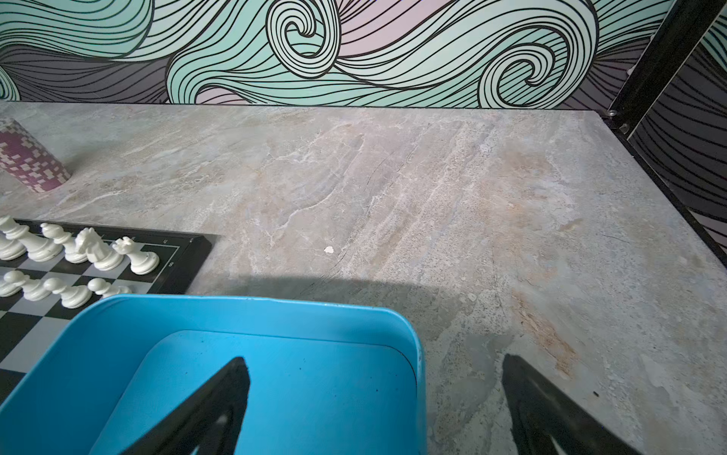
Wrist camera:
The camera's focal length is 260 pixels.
[request] In order to align with the blue tray at <334, 361>, should the arm translate left or right? Tell me briefly.
[reply] My answer: left.
[request] what depth is the blue tray at <334, 361> at
Tell me briefly.
[reply] Roughly 16.6cm.
